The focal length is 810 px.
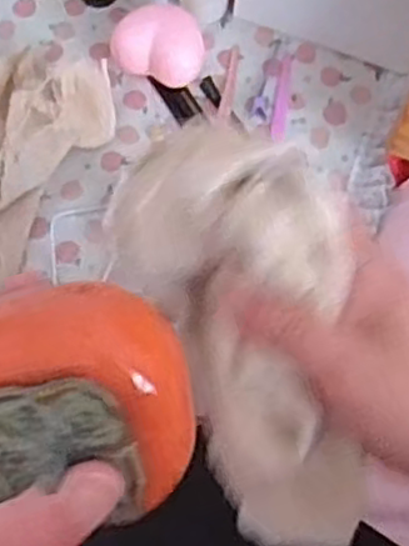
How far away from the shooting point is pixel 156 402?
0.238 m

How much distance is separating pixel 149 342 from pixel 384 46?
527 mm

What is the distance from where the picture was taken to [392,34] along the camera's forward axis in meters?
0.683

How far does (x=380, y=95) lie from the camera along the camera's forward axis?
694mm

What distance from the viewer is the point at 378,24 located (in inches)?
26.89

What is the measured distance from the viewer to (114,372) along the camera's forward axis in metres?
0.235

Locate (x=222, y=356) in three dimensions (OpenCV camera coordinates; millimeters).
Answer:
(7, 32, 314)

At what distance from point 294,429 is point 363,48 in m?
0.480

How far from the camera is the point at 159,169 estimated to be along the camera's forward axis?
0.312 meters

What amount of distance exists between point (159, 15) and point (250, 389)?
0.424 meters

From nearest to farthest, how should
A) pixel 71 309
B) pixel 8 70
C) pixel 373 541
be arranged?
1. pixel 71 309
2. pixel 373 541
3. pixel 8 70

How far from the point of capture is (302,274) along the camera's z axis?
29.9cm

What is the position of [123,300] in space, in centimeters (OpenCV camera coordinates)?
(-2.5, 0.8, 24.9)

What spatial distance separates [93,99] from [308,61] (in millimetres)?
196

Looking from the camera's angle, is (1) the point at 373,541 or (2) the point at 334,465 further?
(1) the point at 373,541

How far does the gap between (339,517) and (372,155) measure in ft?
1.306

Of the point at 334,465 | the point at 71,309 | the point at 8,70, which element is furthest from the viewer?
the point at 8,70

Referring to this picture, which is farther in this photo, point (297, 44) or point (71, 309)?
point (297, 44)

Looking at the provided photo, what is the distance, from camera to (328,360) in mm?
306

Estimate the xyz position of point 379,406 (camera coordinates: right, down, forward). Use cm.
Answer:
(6.6, 5.0, 30.7)

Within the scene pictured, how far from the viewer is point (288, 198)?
286 millimetres

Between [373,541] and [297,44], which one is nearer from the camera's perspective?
[373,541]
